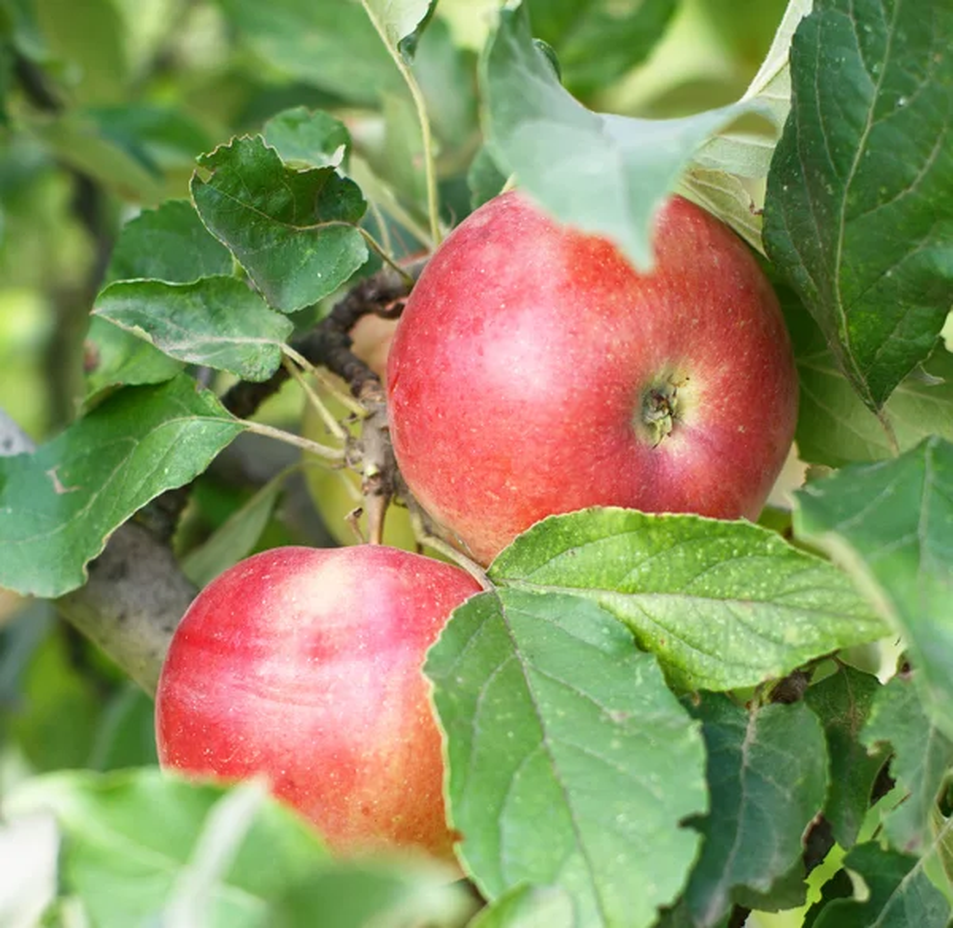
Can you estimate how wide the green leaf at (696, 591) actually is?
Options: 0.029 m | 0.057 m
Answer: 0.029 m
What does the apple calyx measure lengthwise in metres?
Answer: 0.013 m
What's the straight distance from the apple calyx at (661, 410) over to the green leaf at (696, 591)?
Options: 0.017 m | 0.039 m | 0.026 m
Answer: 0.039 m
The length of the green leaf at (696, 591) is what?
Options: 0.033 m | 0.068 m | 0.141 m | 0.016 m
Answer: 0.068 m
